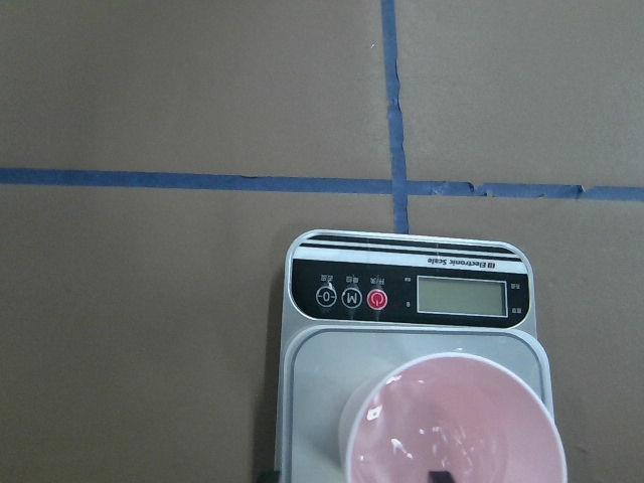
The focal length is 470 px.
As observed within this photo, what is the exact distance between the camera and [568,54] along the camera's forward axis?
340 millimetres

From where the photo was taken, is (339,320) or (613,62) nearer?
(339,320)

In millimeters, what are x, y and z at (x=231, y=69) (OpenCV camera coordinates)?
(-59, -114, 306)

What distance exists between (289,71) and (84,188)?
0.149 meters

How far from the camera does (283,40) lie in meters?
0.315

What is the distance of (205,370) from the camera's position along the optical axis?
0.874 feet

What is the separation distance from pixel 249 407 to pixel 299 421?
34 millimetres

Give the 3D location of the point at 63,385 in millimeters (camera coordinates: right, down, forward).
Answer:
(-142, 78, 257)

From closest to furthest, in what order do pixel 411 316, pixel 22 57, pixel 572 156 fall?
1. pixel 411 316
2. pixel 22 57
3. pixel 572 156

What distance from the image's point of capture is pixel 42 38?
297mm

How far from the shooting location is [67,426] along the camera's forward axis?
0.253 metres

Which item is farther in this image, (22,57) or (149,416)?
(22,57)

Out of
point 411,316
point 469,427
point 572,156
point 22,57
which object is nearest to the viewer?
point 469,427

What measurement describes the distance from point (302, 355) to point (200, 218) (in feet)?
0.338

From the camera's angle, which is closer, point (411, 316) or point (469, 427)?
point (469, 427)

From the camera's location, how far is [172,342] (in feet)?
0.878

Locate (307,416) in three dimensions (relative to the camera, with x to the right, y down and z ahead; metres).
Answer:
(-0.008, 0.092, 0.250)

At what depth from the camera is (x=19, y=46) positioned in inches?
11.57

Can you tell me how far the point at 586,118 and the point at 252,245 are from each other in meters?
0.250

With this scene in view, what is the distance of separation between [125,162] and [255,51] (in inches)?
4.38

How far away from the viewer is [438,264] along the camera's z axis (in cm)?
27.8

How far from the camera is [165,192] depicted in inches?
11.22

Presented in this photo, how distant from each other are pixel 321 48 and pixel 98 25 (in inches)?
5.74
